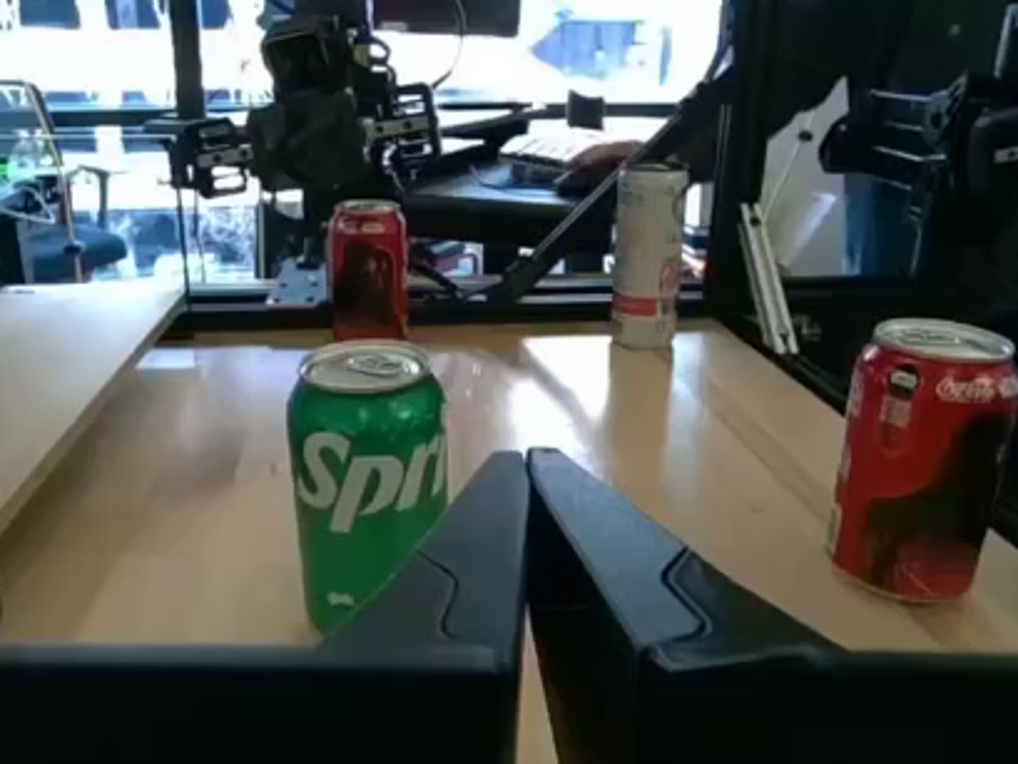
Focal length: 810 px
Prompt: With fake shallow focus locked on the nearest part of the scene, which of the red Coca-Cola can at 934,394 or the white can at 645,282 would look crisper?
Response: The red Coca-Cola can.

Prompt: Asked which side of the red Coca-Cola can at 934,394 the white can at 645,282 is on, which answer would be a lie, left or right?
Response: Right.

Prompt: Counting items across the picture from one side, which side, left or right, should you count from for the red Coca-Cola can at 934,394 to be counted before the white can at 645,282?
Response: Right.

